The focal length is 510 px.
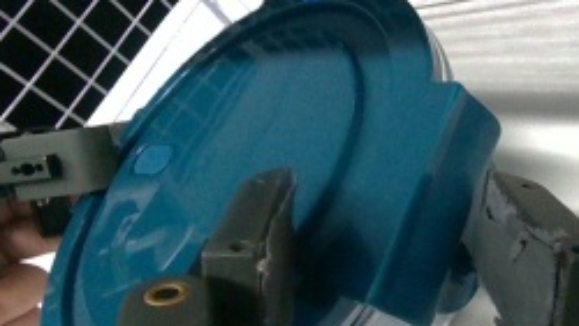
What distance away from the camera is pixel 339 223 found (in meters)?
0.091

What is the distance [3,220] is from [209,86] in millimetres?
136

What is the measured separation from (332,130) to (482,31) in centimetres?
14.0

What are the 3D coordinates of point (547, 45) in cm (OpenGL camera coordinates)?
(9.9, 4.5, -18.6)

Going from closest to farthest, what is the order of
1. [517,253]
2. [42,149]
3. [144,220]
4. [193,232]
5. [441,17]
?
[517,253], [193,232], [144,220], [42,149], [441,17]

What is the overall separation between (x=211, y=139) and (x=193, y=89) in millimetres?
36

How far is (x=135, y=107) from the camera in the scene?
0.470m

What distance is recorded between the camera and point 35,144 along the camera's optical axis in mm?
198

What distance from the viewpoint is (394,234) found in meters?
0.081

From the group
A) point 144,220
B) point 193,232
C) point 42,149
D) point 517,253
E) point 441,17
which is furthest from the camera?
point 441,17

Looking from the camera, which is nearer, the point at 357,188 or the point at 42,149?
the point at 357,188

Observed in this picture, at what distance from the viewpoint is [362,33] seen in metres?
0.131

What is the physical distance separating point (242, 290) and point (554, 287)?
4.3 cm

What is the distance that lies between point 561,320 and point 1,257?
0.864 feet

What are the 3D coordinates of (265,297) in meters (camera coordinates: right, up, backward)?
(-0.003, -0.019, -0.071)

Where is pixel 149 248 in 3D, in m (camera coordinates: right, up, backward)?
(-0.042, -0.026, -0.157)

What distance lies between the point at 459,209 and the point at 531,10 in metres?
0.150

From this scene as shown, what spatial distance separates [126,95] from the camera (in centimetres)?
51.0

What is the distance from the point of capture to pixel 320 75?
0.132 m

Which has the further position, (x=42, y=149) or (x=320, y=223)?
(x=42, y=149)

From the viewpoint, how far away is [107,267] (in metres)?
0.166

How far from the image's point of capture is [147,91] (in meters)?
0.477
